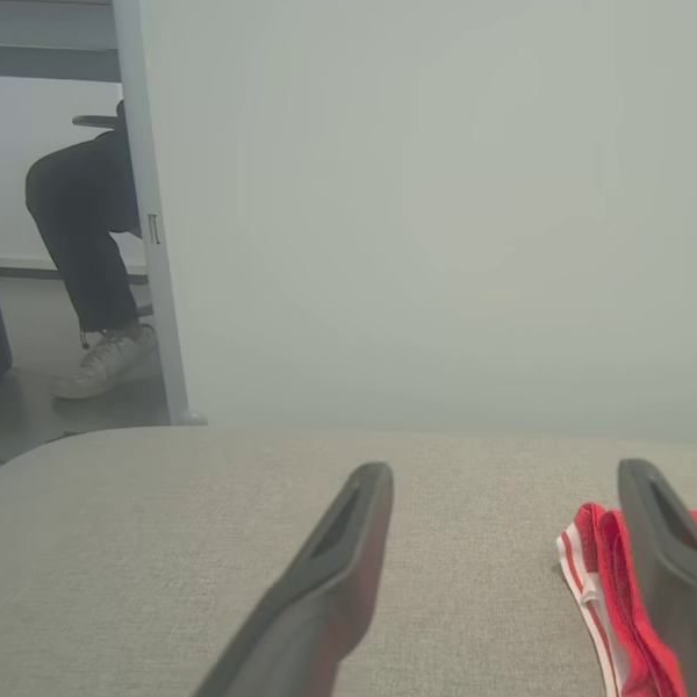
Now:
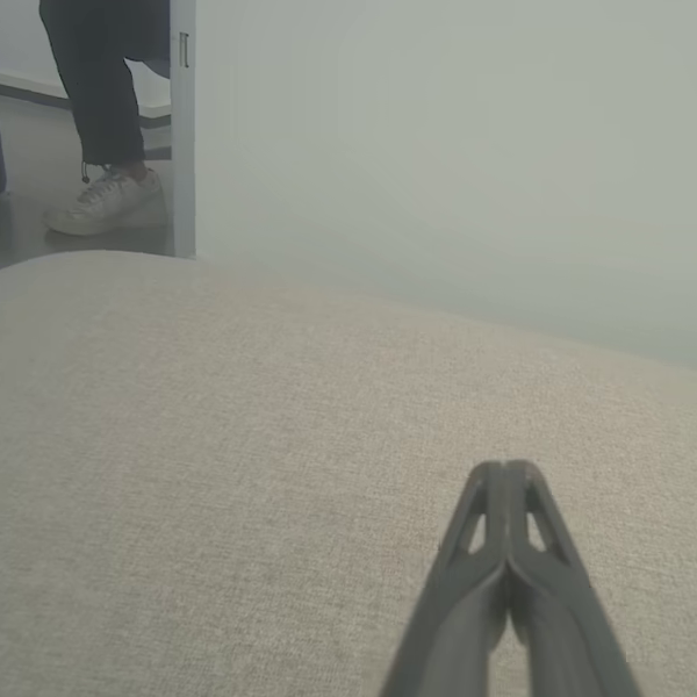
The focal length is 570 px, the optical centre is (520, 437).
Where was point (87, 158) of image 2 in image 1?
[84, 327]
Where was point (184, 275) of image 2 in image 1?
[167, 448]
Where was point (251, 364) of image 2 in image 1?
[231, 535]
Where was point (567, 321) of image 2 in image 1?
[552, 408]
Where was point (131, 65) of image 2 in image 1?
[115, 236]
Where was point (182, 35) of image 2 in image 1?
[151, 216]
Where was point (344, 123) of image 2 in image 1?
[309, 267]
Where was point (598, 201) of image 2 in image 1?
[560, 293]
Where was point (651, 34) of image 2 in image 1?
[577, 137]
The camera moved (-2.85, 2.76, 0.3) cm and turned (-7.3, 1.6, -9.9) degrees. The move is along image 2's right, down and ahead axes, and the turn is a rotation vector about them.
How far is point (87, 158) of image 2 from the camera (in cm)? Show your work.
In image 1: (84, 327)
Lens distortion: too large to triangulate
Estimated depth ~ 137.3 cm
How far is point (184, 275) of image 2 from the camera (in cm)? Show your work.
In image 1: (167, 448)
Lens distortion: too large to triangulate
Estimated depth ~ 42.3 cm
